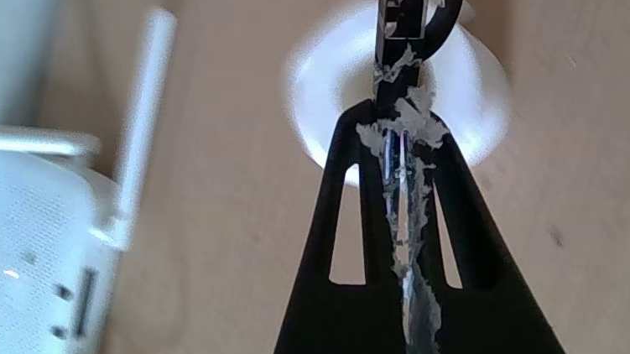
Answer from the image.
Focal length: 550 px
From where the picture was taken, the spot at pixel [481, 21] is about 0.297 meters away.
The camera's distance to the spot at pixel [599, 227] comes out to 0.280 meters.
The spot at pixel [223, 148] lies at roughly 0.377 meters from the camera.
